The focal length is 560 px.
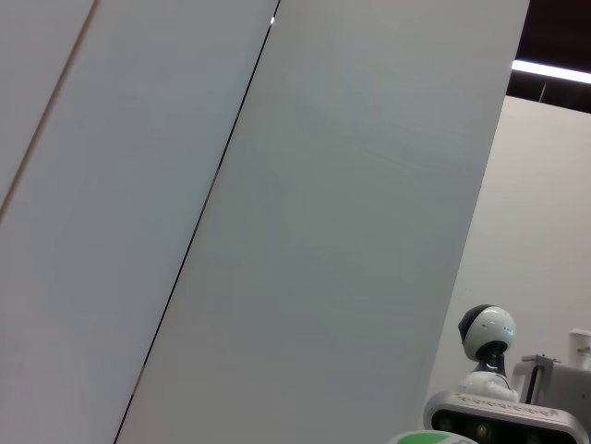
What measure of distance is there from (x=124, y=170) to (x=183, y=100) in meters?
0.134

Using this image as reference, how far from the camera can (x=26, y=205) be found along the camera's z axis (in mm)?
487

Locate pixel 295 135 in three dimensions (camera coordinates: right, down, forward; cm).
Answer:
(0.9, -13.7, 86.3)

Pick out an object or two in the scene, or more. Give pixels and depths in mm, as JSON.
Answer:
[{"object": "strip light", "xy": [551, 70], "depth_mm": 3963}]

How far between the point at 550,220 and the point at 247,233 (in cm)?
267.1

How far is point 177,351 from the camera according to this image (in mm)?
830

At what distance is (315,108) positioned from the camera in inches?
34.12

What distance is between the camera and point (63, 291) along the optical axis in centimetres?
57.6

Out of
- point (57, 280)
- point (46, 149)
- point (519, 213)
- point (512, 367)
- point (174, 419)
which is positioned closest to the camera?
point (46, 149)

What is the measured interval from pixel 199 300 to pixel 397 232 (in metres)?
0.309

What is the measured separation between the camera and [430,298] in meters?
0.813

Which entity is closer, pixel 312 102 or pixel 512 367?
pixel 312 102

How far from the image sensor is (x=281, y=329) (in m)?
0.821

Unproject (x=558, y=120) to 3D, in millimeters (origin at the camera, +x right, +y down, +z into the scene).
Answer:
(1512, -583, 3193)

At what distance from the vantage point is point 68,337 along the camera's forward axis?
2.005 feet

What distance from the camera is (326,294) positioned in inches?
32.39

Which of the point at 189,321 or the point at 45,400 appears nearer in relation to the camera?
the point at 45,400

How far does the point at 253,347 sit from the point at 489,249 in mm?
2521
